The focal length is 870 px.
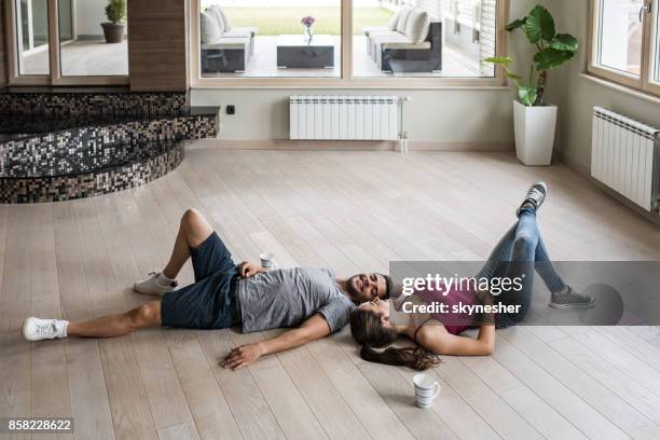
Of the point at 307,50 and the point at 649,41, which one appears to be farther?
the point at 307,50

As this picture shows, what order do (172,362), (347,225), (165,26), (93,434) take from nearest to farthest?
(93,434) < (172,362) < (347,225) < (165,26)

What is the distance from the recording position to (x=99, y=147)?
279 inches

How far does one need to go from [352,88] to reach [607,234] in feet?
10.6

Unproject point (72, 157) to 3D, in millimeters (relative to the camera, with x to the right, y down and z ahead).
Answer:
(-2032, -490, 6871)

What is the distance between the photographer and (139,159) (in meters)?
6.88

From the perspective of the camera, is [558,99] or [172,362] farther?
[558,99]

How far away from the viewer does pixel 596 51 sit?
697cm

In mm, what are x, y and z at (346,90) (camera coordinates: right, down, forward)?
(154, -1197, 8008)

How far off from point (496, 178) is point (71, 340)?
4.12 meters

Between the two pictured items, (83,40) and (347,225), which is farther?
(83,40)

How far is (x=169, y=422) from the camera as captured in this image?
317cm

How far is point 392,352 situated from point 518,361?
54 cm

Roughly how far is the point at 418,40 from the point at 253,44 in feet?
5.00

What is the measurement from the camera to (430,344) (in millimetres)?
3670

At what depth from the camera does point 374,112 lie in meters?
7.93

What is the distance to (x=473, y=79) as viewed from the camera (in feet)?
26.2

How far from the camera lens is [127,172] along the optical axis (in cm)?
650

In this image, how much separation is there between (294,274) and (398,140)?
433 cm

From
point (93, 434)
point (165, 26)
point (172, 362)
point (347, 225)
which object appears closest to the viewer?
point (93, 434)

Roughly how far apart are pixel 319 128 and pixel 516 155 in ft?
5.90

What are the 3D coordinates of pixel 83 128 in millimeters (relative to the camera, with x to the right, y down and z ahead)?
(-1976, -731, 6973)

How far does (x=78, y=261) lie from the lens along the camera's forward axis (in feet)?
16.2
